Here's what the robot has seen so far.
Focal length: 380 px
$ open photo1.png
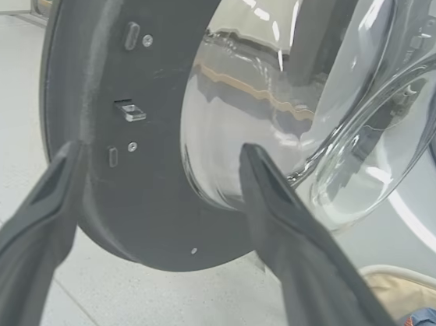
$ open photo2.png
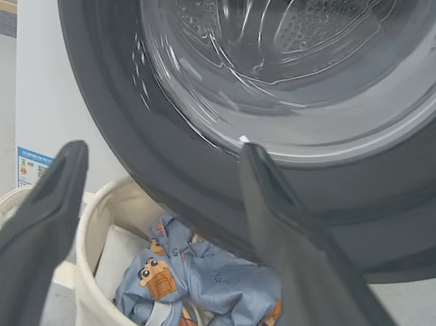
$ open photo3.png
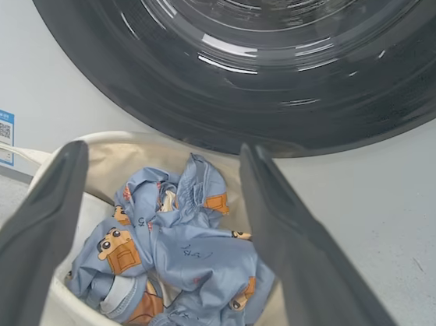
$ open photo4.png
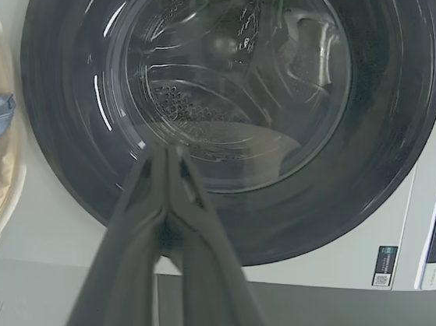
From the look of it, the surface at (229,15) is 46.6 cm from the camera.
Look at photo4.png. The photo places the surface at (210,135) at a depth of 52.0 cm.
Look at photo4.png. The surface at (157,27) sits 47.5 cm from the camera.
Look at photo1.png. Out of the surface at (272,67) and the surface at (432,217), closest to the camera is the surface at (272,67).
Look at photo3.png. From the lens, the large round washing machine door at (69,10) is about 35.7 cm away.
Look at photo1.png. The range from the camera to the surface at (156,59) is 24.1 cm.
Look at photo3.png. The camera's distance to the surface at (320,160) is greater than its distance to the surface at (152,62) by 10.2 cm.
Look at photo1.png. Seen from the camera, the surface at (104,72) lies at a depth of 22.2 cm.
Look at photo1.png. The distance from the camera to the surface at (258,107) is 27.1 cm.
